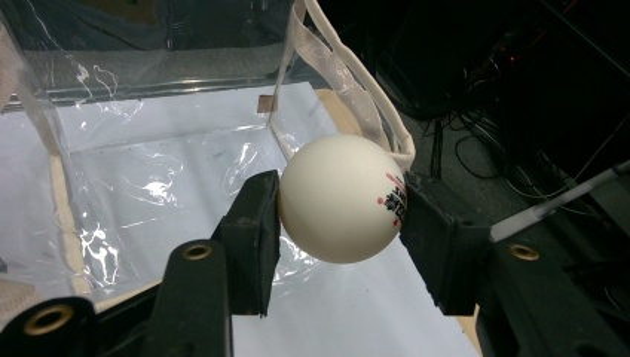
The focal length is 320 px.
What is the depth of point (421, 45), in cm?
141.9
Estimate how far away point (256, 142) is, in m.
0.415
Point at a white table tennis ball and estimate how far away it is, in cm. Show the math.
Position in the image: (342, 200)
Opposite edges: (278, 199), (404, 199)
Size in the image = 404 − 278 = 126 px
Actual size ≈ 3.4 cm
Depth = focal length × actual size ÷ size in the image = 320 × 3.4 ÷ 126 = 8.6 cm
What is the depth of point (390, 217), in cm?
8.2
